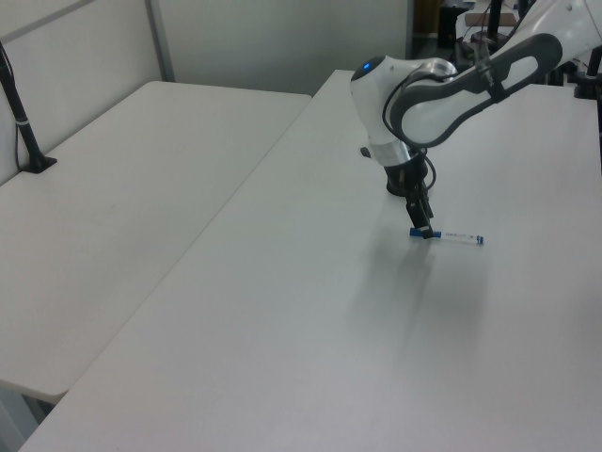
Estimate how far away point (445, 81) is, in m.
0.911
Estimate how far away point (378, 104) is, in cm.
97.2
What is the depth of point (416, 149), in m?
1.014
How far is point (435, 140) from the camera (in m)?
0.898
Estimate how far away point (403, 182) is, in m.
1.058
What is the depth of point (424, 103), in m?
0.866
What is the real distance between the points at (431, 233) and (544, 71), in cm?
38.6
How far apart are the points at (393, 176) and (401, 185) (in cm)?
2.1
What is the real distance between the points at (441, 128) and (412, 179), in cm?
18.5
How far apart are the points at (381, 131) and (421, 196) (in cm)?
16.2
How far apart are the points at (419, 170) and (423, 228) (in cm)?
11.8
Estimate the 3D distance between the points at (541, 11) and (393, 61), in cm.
23.8
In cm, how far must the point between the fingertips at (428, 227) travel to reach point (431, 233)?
4.0
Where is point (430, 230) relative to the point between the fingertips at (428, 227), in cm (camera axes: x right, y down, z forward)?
-0.6, 0.5, -4.2
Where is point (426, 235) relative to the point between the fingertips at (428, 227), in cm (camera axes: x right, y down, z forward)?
-1.2, 1.6, -3.9
